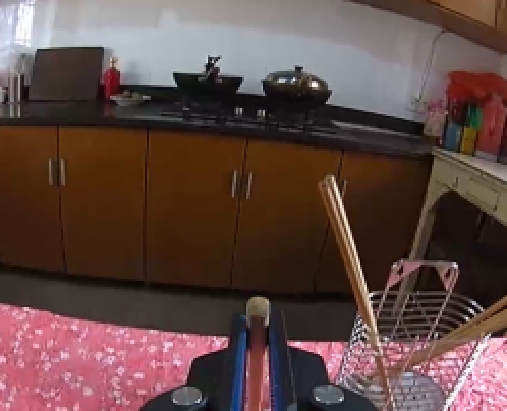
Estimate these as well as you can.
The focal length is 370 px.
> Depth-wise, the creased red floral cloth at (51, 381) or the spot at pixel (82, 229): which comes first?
creased red floral cloth at (51, 381)
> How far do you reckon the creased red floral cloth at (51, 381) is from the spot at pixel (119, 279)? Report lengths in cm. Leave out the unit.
127
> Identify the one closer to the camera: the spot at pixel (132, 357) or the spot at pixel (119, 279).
spot at pixel (132, 357)
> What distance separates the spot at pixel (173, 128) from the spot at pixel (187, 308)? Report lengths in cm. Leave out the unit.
73
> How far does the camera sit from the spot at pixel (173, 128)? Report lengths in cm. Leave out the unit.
132
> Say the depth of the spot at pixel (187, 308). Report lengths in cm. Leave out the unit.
148
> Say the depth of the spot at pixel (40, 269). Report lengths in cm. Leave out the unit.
148
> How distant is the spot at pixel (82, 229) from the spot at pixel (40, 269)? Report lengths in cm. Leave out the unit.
33
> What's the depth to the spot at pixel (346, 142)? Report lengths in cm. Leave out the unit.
138
